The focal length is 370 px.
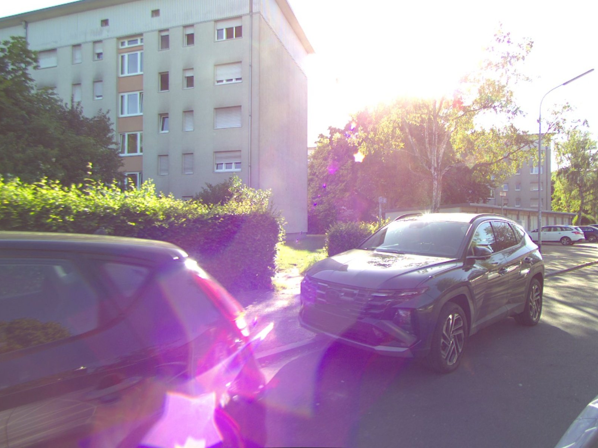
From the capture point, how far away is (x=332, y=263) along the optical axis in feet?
14.2

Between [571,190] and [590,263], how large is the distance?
60480 mm

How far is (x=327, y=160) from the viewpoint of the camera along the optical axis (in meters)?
41.8

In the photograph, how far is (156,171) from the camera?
79.9ft

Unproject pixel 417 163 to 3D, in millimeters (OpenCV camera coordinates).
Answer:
(10193, -5006, 31777)

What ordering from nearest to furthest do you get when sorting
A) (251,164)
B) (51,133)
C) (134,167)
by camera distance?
(51,133)
(251,164)
(134,167)

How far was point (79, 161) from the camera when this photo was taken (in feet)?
35.1

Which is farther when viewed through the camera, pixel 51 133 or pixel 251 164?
pixel 251 164

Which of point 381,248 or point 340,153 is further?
point 340,153

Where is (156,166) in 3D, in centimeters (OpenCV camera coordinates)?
(-930, -361, 2435)

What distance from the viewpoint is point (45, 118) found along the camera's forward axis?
10667mm

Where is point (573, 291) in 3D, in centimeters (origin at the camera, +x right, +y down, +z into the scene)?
(612, 144, 821)

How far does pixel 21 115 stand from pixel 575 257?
850 inches

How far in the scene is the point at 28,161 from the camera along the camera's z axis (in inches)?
375

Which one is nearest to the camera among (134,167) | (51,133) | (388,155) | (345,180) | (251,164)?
(51,133)

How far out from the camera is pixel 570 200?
62.6 m

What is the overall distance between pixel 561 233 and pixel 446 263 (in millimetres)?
30495

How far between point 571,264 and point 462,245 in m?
11.9

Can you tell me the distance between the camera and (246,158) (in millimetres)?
22412

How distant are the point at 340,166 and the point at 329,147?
8.13ft

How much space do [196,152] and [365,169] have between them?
14.9 meters

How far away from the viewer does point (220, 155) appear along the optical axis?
75.9 feet

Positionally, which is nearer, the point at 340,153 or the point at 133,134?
the point at 133,134
